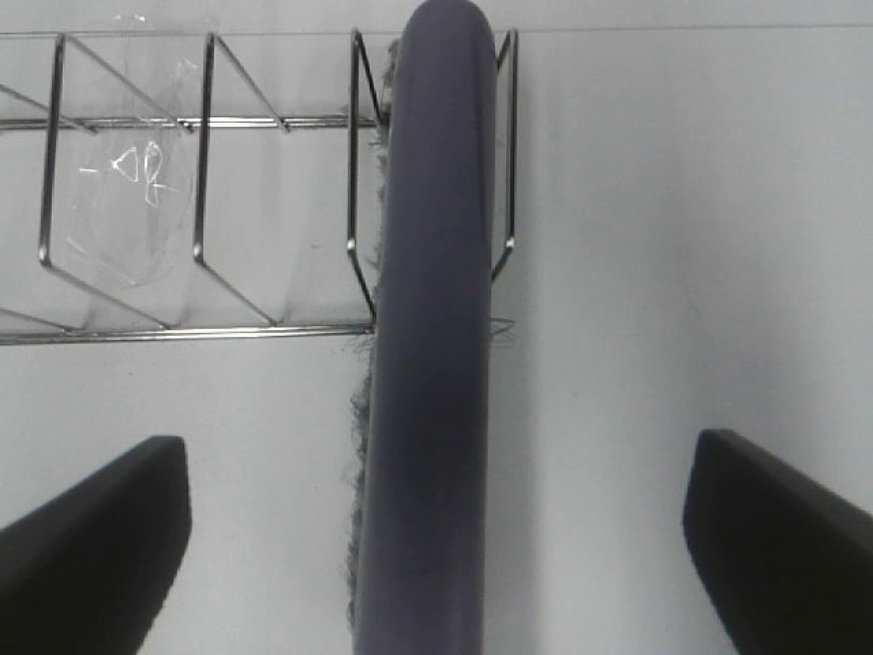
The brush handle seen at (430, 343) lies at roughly 17 cm from the camera.
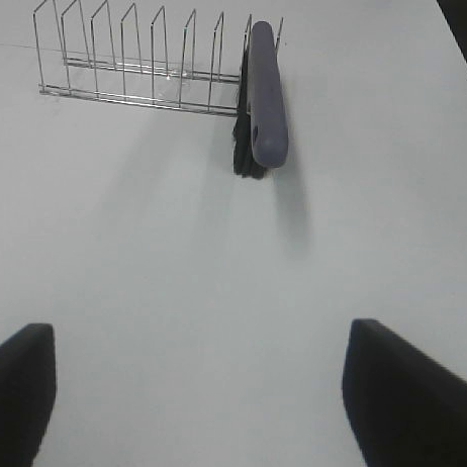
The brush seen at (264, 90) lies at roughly 45 cm from the camera.
